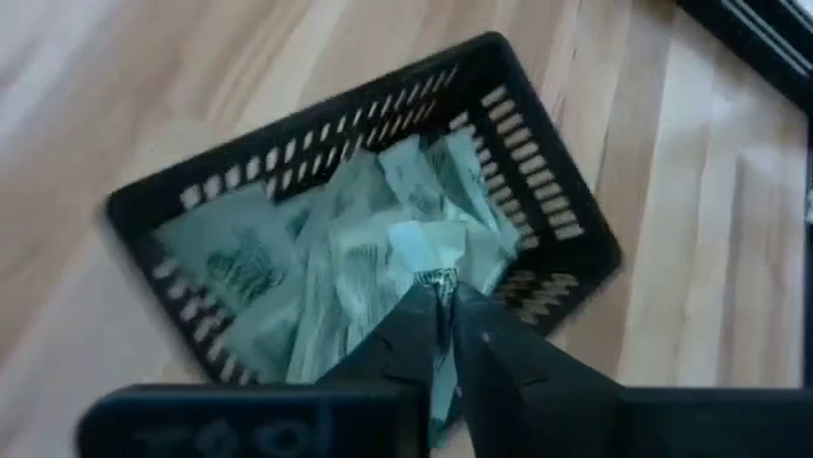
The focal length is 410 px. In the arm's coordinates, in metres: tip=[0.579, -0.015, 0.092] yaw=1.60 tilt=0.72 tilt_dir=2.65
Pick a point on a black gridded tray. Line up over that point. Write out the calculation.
Black gridded tray: pixel (464, 89)
Going straight down, the gripper lands at: (359, 319)
Offset right in the picture ≈ 0.035 m
Offset up in the picture ≈ 0.103 m
Picture right, in the arm's axes = (cos(yaw), sin(yaw)) = (cos(1.60), sin(1.60)) = (-0.029, 1.000)
Picture up, in the arm's axes = (-sin(yaw), cos(yaw)) = (-1.000, -0.029)
Move = offset right × picture right + offset up × picture up = 0.035 × (-0.029, 1.000) + 0.103 × (-1.000, -0.029) = (-0.104, 0.032) m
New position = tip + move = (0.579, -0.015) + (-0.104, 0.032) = (0.475, 0.017) m
Distance to move = √((-0.104)² + 0.032²) = 0.109 m
Lined up before the move (within 0.02 m)? 0.109 ≥ 0.02, so no
